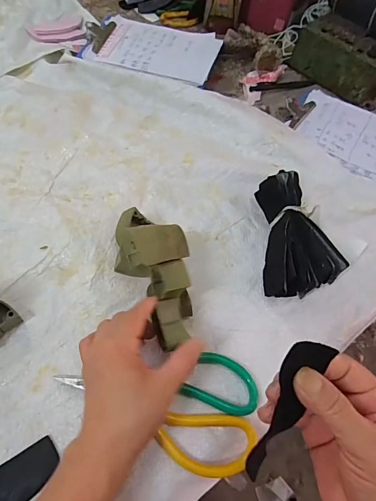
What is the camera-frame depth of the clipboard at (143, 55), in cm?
60.0
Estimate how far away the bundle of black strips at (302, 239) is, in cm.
41.3
